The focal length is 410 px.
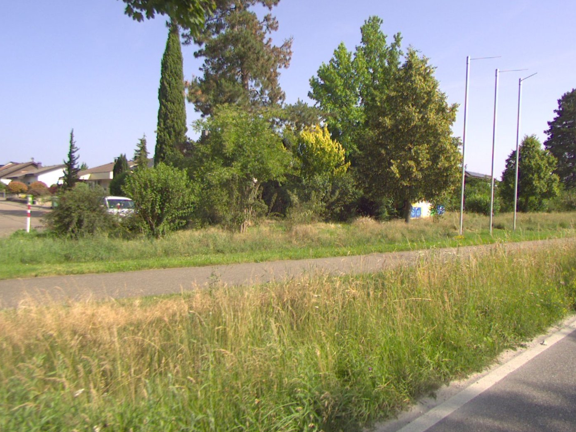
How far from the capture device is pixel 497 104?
2021 cm

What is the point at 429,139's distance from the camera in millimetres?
19589

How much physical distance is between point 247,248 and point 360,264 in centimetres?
309

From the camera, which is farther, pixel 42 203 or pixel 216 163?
pixel 216 163

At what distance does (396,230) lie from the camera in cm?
1508

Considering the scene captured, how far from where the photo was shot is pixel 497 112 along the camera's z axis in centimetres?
2015

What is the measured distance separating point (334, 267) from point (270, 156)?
278 inches

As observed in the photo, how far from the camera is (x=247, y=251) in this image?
1002cm

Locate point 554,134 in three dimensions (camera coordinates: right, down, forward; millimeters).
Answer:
(43238, -12718, 66731)

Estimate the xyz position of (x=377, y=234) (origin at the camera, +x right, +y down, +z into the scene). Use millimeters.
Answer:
(3099, 615, 14277)

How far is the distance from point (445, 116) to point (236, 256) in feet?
49.8

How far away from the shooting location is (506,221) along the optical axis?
24102 mm

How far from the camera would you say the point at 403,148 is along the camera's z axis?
73.9 feet

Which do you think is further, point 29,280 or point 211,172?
point 211,172

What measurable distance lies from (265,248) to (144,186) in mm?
4112

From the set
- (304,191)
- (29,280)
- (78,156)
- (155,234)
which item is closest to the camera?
(29,280)

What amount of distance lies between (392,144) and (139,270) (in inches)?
598

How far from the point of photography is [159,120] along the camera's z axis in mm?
30022

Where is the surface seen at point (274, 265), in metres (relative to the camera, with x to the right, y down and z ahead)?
(-0.28, 0.98, 8.44)

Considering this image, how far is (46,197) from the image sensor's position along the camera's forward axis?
11.2m

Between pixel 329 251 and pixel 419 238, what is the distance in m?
5.51

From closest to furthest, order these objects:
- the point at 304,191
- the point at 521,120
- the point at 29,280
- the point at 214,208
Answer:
the point at 29,280 < the point at 214,208 < the point at 304,191 < the point at 521,120
